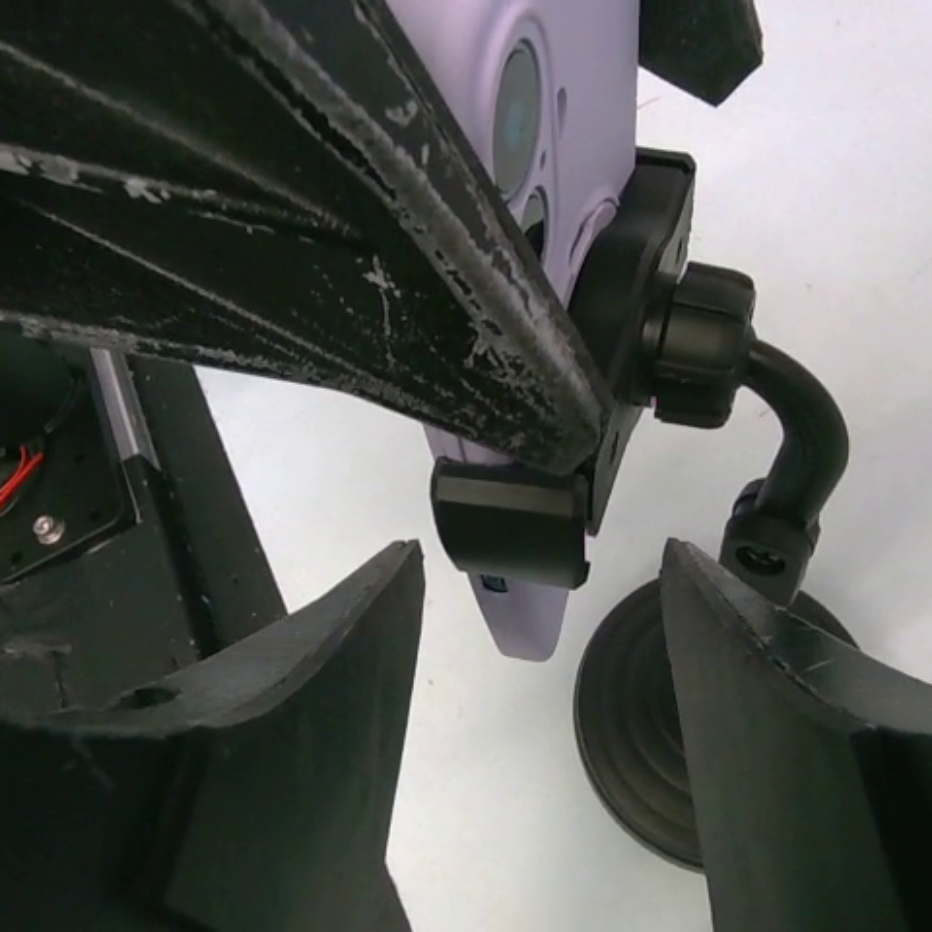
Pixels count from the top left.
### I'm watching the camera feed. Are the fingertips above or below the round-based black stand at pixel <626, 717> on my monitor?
Above.

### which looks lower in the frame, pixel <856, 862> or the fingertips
Pixel <856, 862>.

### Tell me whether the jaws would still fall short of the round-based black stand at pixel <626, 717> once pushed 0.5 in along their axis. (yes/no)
Yes.

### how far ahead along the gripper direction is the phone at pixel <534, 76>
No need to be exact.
1 cm.

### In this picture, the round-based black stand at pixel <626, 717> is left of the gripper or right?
Right.

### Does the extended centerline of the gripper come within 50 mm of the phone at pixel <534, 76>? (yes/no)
No.

